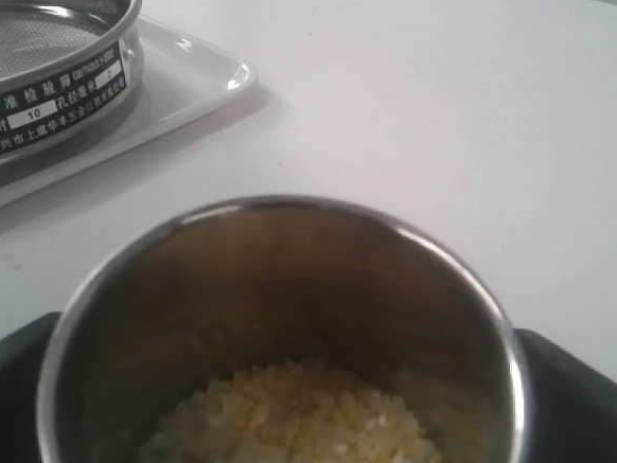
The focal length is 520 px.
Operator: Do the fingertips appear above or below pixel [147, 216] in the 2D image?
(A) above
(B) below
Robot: B
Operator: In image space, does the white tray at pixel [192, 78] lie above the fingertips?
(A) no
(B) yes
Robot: B
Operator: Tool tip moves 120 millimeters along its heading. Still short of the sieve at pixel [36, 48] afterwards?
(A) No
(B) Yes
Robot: B
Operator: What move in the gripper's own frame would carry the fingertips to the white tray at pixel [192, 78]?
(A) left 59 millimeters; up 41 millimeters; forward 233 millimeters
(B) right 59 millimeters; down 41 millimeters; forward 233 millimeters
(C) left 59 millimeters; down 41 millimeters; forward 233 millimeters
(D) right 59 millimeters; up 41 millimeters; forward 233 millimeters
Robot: A
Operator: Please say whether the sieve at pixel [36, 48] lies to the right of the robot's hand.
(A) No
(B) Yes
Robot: A
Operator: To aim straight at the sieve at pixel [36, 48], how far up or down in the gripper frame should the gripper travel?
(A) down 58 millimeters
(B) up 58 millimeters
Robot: B
